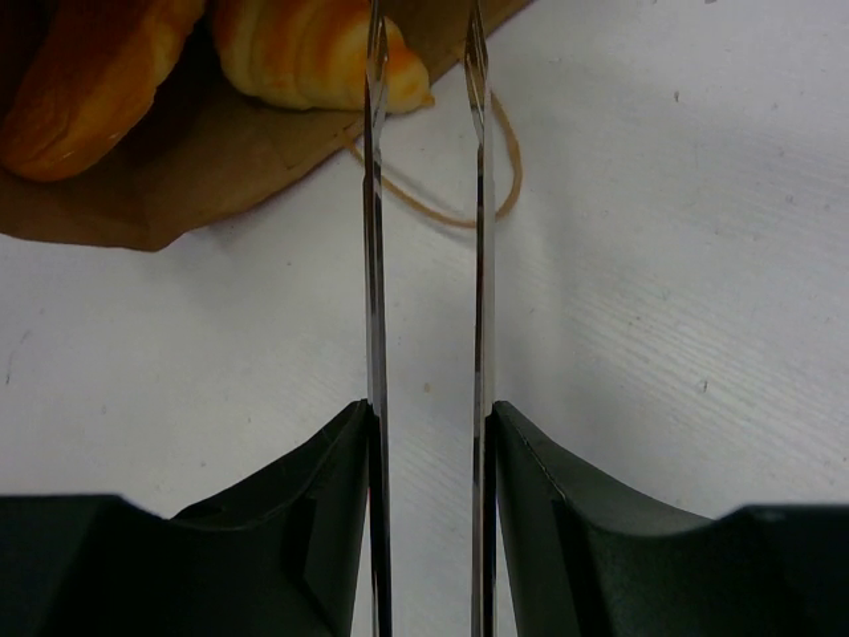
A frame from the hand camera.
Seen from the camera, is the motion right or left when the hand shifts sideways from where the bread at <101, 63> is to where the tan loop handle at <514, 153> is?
right
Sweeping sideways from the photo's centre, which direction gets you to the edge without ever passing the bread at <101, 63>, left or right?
right
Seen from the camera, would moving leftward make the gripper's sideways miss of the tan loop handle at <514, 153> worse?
yes
